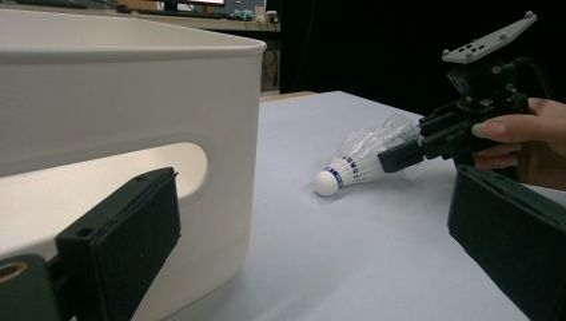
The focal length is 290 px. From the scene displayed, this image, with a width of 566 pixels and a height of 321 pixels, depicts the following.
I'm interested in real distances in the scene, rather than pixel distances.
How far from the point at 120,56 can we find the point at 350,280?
7.48 inches

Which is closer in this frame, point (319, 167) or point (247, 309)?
point (247, 309)

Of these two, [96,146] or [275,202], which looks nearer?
[96,146]

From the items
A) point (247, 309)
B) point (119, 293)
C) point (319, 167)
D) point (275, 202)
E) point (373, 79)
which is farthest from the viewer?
point (373, 79)

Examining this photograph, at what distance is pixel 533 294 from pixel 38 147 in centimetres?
13.6

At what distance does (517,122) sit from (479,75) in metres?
0.053

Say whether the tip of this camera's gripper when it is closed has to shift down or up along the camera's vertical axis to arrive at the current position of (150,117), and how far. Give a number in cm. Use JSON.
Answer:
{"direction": "up", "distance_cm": 2.3}

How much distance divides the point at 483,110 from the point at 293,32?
4.559ft

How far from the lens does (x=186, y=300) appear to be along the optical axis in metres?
0.166

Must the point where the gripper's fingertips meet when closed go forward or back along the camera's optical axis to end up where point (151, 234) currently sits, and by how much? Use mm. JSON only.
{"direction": "back", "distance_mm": 40}

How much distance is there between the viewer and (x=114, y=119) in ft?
0.322

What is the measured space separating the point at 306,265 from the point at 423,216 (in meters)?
0.139

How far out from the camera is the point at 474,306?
0.191 meters

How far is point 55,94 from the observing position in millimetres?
85

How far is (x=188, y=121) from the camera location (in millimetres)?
117

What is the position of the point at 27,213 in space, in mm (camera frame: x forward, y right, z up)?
(231, -206, -42)

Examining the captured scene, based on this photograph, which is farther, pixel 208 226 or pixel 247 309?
pixel 247 309

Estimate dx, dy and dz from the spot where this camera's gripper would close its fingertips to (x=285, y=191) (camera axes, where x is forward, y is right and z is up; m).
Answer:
(0.187, -0.008, -0.025)

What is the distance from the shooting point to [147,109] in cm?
10.4

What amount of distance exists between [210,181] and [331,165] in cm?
18.6

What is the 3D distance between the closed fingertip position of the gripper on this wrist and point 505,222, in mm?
63

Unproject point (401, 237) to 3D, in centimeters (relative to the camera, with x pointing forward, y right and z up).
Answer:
(24.9, 10.1, -6.6)

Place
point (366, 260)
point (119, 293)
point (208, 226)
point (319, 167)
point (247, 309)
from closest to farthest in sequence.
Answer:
point (119, 293) < point (208, 226) < point (247, 309) < point (366, 260) < point (319, 167)

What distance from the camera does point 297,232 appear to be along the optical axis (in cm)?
24.6

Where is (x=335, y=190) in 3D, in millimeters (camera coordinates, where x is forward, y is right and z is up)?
(293, 53, -30)

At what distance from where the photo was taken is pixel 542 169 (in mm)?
284

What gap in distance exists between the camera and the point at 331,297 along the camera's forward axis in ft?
0.623
